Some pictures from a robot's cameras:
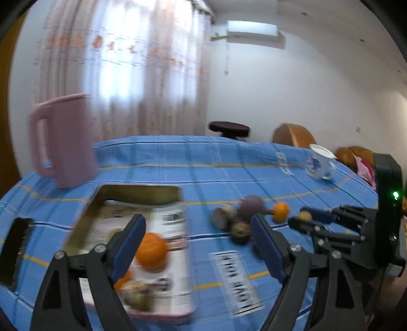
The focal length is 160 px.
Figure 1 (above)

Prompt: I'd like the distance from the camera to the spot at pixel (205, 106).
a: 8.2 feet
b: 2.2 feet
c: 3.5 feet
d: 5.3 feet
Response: a

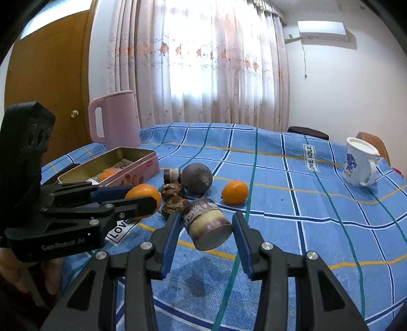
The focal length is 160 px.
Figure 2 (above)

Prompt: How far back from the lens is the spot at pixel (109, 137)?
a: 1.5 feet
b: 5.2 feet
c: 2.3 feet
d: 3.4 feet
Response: a

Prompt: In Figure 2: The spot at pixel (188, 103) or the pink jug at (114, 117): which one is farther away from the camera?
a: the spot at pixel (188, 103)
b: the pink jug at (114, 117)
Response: a

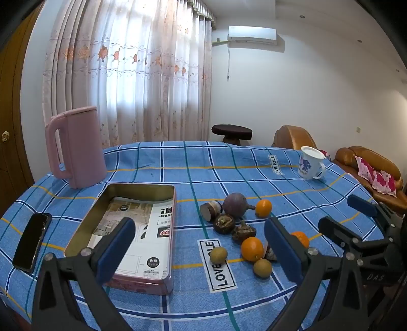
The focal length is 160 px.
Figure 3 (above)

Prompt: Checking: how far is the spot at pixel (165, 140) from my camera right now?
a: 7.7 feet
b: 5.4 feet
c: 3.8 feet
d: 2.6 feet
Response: b

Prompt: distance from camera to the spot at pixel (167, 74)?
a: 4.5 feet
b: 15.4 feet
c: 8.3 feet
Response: a

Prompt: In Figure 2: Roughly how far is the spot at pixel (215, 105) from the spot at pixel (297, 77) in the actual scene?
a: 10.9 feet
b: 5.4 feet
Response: b

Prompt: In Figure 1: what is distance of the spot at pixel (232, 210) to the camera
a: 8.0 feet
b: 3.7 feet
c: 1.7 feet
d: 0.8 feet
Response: d

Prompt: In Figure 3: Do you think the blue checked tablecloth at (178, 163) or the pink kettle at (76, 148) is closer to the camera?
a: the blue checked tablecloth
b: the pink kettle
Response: b

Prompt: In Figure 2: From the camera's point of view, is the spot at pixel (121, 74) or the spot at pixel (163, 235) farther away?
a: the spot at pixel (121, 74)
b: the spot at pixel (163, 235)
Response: a

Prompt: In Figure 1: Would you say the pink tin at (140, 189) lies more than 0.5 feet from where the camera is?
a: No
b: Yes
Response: b

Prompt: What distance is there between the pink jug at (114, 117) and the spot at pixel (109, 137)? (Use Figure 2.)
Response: 0.2 feet

